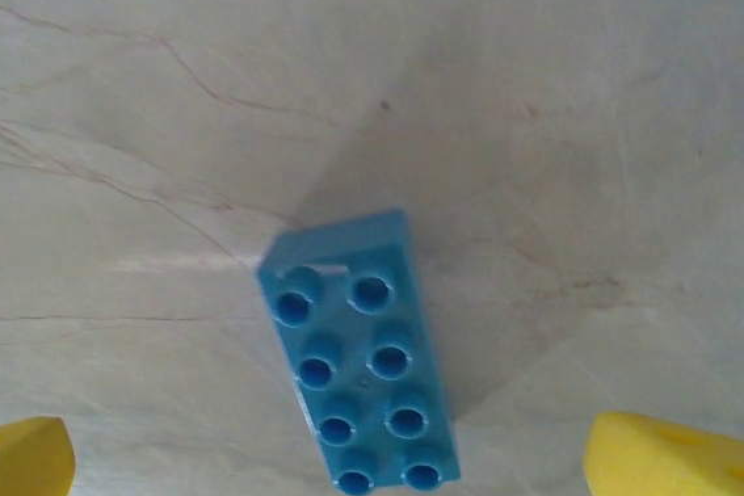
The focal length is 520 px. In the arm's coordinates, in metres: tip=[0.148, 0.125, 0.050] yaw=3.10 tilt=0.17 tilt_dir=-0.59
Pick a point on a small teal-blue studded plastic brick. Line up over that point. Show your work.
Small teal-blue studded plastic brick: at (340, 281)
Going straight down, the gripper lands at: (338, 377)
Error right in the image ≈ 0.000 m
Error up in the image ≈ 0.022 m
Image right, in the arm's axes = (cos(yaw), sin(yaw)) = (cos(3.10), sin(3.10)) = (-0.999, 0.042)
Image up, in the arm's axes = (-sin(yaw), cos(yaw)) = (-0.042, -0.999)
Move = error right × image right + error up × image up = 0.000 × (-0.999, 0.042) + 0.022 × (-0.042, -0.999) = (-0.001, -0.022) m
Goal = tip + move = (0.148, 0.125) + (-0.001, -0.022) = (0.147, 0.103) m
Distance to move = √((-0.001)² + (-0.022)²) = 0.022 m
Lined up already (within 0.02 m)? 0.022 ≥ 0.02, so no
